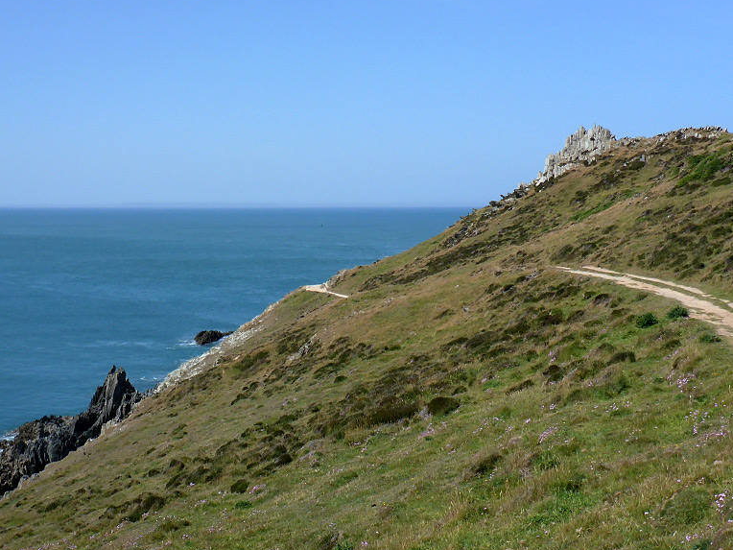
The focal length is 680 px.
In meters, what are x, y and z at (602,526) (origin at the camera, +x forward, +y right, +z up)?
(13.87, 4.70, -5.05)

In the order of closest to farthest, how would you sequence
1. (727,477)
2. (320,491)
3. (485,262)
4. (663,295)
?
(727,477)
(320,491)
(663,295)
(485,262)

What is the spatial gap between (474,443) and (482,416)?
3.43 m

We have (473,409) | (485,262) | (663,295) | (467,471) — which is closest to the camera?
(467,471)

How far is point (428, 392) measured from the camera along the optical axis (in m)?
33.6

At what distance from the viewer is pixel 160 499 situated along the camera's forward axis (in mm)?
30784

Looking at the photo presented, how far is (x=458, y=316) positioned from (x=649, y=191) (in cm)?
3365

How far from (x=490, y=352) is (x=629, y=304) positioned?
7.64m

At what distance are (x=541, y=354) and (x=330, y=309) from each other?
1595 inches

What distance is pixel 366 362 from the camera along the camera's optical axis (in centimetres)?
4665

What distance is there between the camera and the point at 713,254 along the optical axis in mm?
45134

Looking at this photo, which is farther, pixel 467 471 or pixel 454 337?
pixel 454 337

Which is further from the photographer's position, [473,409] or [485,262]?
[485,262]

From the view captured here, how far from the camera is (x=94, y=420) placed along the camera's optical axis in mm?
64318

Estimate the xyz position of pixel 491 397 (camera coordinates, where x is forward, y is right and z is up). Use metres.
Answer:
(29.88, 5.39, -5.34)

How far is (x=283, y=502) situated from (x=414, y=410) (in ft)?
30.0

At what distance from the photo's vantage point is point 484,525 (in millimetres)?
16118

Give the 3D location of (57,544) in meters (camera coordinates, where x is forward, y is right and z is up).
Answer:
(28.72, -13.58, -11.85)

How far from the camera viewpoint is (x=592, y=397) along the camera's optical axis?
962 inches

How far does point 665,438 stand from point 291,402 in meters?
27.2

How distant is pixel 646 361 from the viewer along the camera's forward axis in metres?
26.9

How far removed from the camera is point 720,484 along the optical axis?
1407 cm

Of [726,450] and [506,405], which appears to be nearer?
[726,450]
